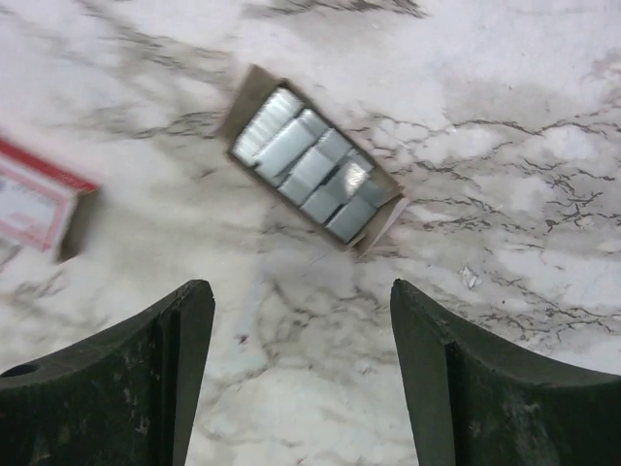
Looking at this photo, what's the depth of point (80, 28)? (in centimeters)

18.2

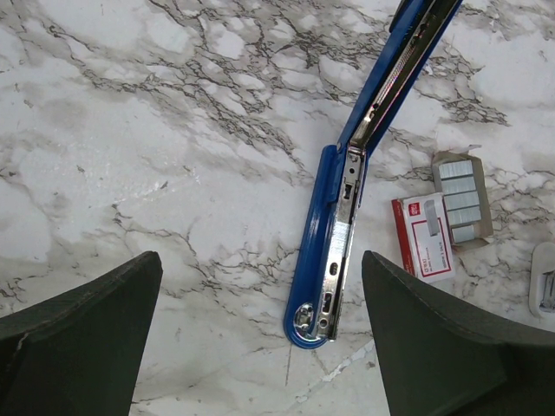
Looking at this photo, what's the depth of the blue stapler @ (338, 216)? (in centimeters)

26.2

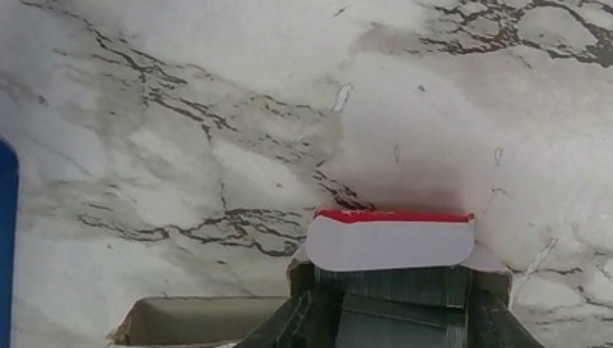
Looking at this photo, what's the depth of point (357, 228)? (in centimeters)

13.2

